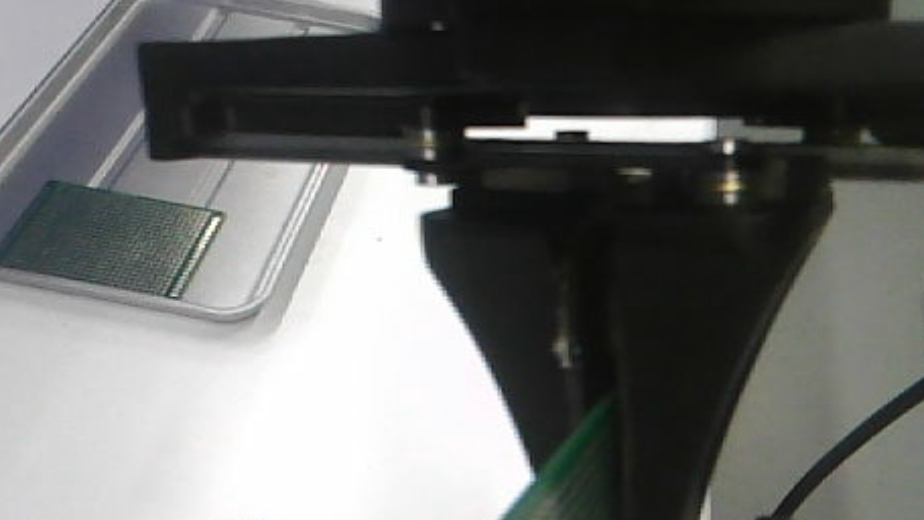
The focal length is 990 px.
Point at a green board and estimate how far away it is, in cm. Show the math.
Position in the image: (135, 242)
Opposite edges: (18, 221), (202, 256)
Size in pixels = sqrt((202 - 18)**2 + (256 - 221)**2) = 187 px
Actual size ~ 7.9 cm
Distance from the camera = focal length * actual size / size in pixels = 990 * 7.9 / 187 = 41.8 cm
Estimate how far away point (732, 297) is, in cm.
12.2
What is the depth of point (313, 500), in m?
0.352
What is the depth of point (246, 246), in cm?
43.0
